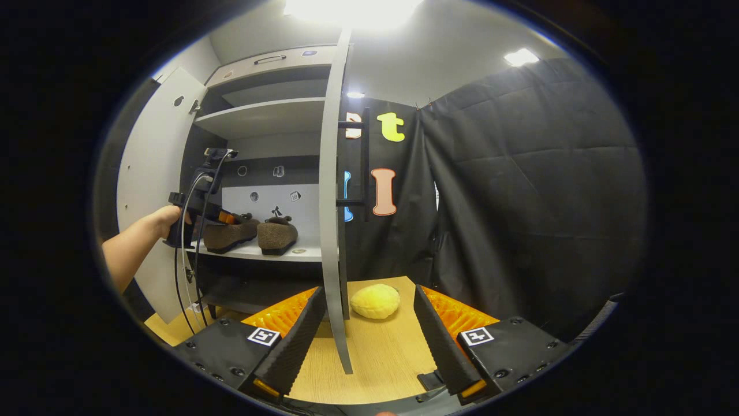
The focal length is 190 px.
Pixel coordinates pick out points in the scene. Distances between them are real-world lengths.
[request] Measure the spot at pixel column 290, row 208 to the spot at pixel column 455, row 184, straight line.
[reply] 82.8cm.
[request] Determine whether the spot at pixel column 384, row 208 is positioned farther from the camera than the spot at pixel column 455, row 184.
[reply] Yes.
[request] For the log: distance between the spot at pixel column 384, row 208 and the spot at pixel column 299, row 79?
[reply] 85.7cm.
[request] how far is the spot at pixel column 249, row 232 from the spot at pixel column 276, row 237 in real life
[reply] 17.8cm.
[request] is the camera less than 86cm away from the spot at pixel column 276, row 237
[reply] Yes.
